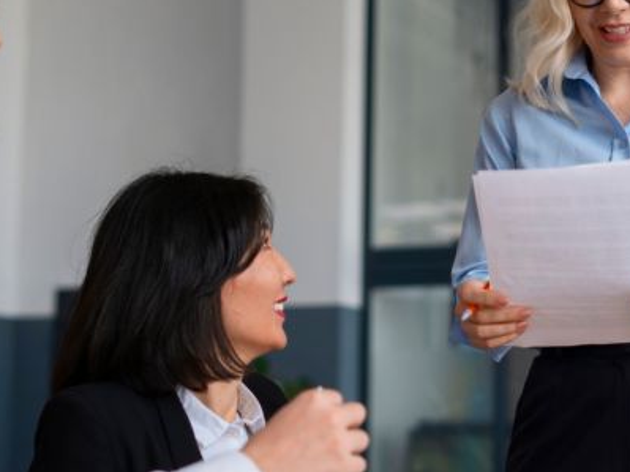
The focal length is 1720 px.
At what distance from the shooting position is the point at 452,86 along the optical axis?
8.98 m

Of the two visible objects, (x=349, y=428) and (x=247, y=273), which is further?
(x=247, y=273)

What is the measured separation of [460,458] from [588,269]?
6415 mm

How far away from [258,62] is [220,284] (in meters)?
6.57

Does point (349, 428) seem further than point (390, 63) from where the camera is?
No

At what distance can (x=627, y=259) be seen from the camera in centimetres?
242

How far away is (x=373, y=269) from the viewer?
888cm

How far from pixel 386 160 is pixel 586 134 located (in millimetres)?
6209

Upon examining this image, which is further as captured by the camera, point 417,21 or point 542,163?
point 417,21

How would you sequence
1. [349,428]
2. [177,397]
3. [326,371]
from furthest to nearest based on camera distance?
[326,371] → [177,397] → [349,428]

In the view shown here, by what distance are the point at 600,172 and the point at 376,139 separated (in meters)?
6.65

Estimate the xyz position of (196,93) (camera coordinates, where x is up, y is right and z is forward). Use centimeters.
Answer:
(77, -65, 940)

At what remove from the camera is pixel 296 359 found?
8.78 metres

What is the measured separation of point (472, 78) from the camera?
8964 millimetres

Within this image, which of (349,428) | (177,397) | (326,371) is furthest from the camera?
(326,371)

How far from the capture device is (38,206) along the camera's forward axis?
9850 millimetres

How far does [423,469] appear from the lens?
881cm

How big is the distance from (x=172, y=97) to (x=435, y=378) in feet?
7.01

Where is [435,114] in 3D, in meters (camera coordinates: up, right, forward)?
(0.63, 0.63, 8.96)

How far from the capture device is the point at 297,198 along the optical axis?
349 inches

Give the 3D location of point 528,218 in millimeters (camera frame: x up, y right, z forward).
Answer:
(25, 303, 2435)

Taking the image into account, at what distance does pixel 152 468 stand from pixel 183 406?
234 mm

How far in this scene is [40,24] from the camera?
9961mm
